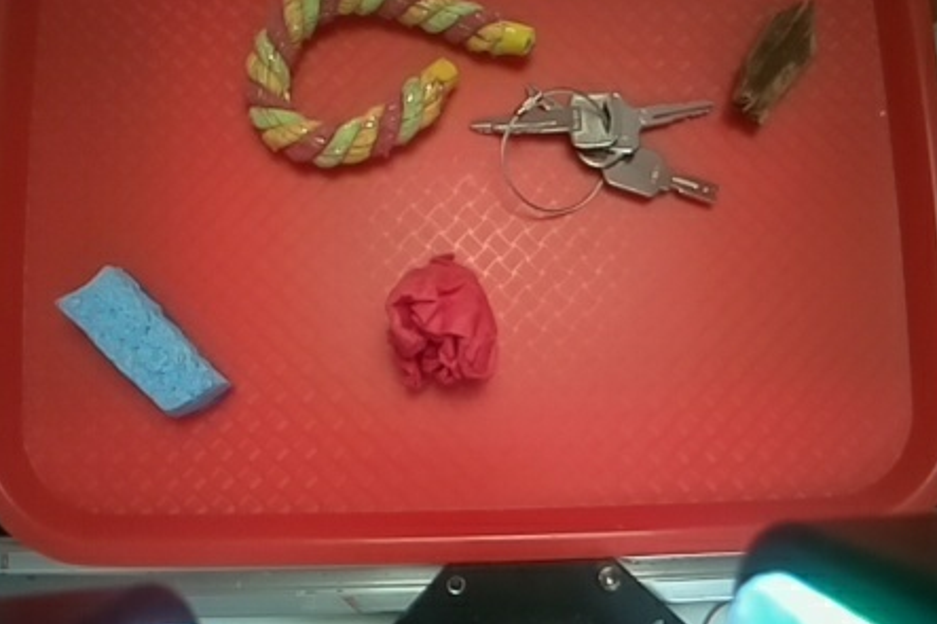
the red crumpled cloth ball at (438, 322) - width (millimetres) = 38
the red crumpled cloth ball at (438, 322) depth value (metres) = 0.24
